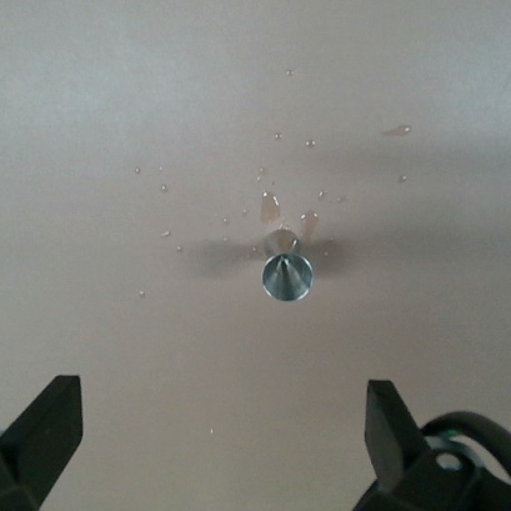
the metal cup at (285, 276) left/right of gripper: Right.
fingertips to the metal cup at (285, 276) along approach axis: 29.8 centimetres.
